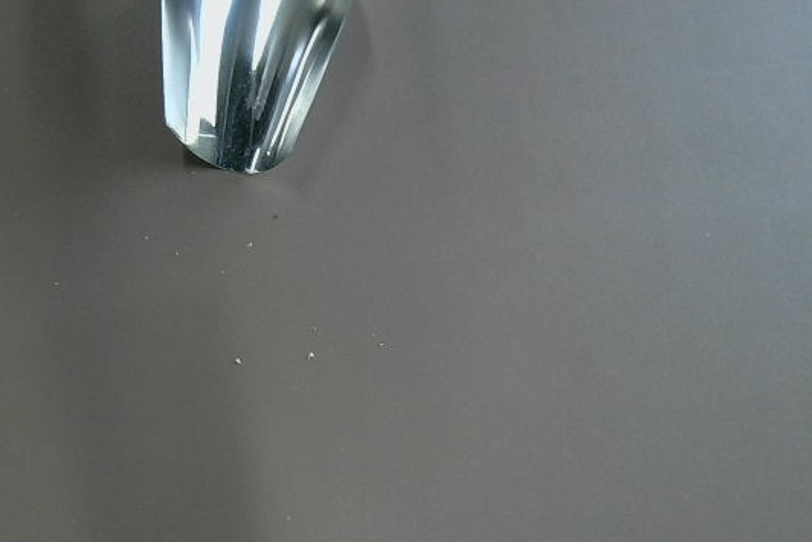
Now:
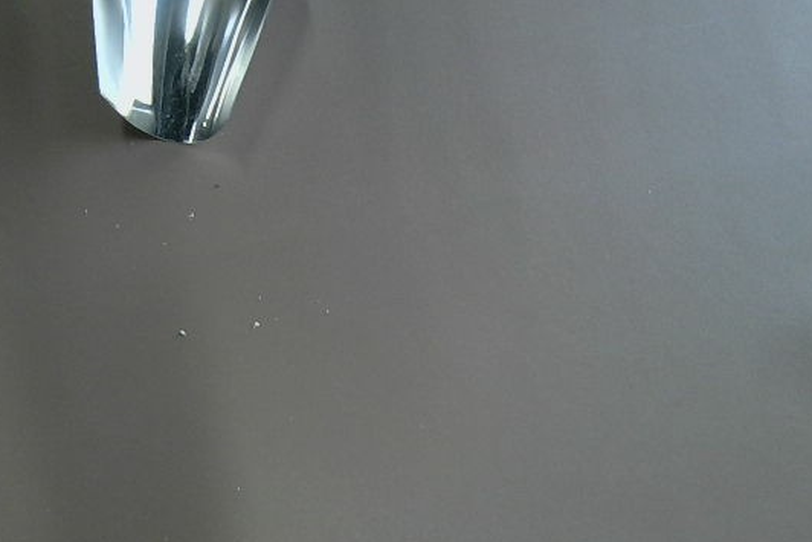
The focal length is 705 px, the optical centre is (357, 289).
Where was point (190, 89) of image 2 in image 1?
[253, 118]
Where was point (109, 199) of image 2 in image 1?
[169, 226]
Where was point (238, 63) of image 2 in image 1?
[303, 96]
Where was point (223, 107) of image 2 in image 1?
[286, 140]
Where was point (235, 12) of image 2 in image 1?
[301, 45]
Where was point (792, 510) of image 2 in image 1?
out of view
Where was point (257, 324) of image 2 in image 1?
[311, 355]
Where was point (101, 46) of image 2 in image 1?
[168, 76]
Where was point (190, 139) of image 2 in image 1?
[251, 169]
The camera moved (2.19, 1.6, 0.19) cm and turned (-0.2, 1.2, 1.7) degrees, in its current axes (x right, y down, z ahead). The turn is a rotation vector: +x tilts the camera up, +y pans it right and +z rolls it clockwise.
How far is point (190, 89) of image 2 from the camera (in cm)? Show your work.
Match in image 1: (253, 118)
Lens distortion: small
Without the rotation = (253, 118) rotated by (0.2, -1.2, -1.7) degrees = (233, 118)
Disparity in x = 233 − 190 = 43 px
Pixels from centre = 233 − 357 = -124 px
Depth = (focal length × move right − pixels from centre × move ahead) ÷ disparity = (705 × 2.19 − (-124) × 0.19) ÷ 43 = (1543.95 − (-23.56)) ÷ 43 = 1567.51 ÷ 43 = 36.5 cm
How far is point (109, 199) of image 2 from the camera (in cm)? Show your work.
Match in image 1: (169, 226)
Lens distortion: small
Without the rotation = (169, 226) rotated by (0.2, -1.2, -1.7) degrees = (151, 229)
Disparity in x = 151 − 109 = 42 px
Pixels from centre = 151 − 357 = -206 px
Depth = (focal length × move right − pixels from centre × move ahead) ÷ disparity = (705 × 2.19 − (-206) × 0.19) ÷ 42 = (1543.95 − (-39.14)) ÷ 42 = 1583.09 ÷ 42 = 37.7 cm
